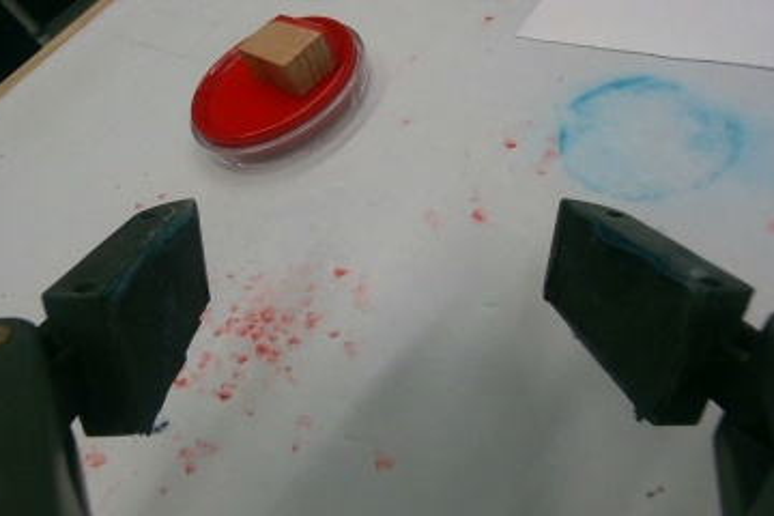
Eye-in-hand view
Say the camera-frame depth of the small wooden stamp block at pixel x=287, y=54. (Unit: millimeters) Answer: 170 mm
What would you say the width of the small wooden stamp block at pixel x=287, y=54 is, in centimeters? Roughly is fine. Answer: 3 cm
